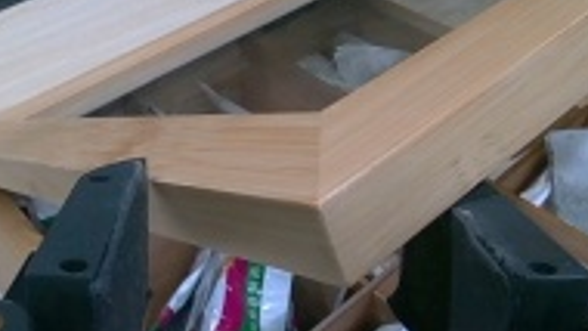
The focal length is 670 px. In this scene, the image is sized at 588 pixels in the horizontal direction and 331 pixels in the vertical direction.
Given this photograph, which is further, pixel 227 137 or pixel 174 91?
pixel 174 91

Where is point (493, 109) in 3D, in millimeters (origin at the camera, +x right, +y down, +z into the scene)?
(26, -7, 94)

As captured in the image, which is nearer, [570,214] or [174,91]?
[570,214]

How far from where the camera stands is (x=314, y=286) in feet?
0.781

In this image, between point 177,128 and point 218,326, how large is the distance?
92 millimetres

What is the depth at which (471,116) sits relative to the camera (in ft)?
0.298

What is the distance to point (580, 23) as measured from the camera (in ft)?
0.343

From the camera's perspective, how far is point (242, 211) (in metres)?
0.090

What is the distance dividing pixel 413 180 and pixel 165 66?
0.236m

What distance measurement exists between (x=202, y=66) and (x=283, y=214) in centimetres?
23.2

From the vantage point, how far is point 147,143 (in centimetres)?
14.1

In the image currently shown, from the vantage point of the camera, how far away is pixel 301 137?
96 millimetres

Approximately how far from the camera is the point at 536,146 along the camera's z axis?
0.278m

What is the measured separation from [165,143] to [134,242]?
0.046m

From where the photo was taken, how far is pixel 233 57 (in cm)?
31.1

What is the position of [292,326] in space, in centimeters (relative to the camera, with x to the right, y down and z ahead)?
(-0.1, 5.7, 23.6)

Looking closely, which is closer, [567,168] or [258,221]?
[258,221]
